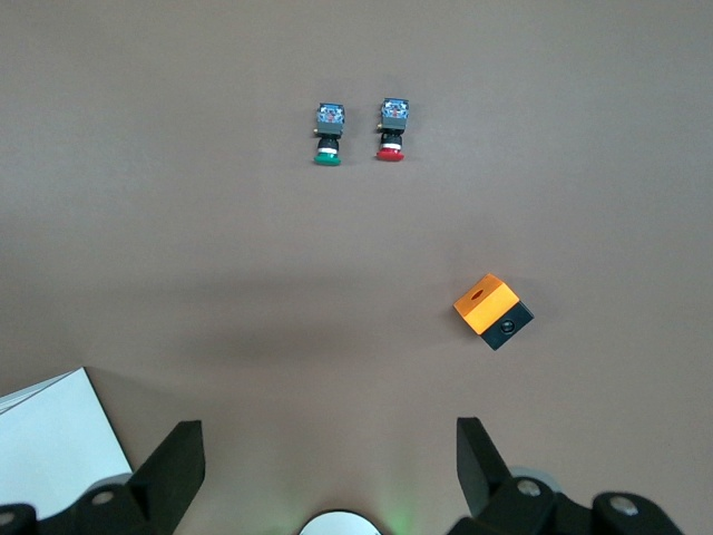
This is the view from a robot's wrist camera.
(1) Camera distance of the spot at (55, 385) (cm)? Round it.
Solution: About 61cm.
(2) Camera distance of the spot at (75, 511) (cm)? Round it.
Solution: About 10cm.
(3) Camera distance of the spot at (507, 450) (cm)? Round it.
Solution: About 69cm.
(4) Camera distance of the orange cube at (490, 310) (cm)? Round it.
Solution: About 57cm.
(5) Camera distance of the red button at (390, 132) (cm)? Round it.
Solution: About 59cm.
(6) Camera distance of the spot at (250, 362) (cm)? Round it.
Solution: About 67cm.
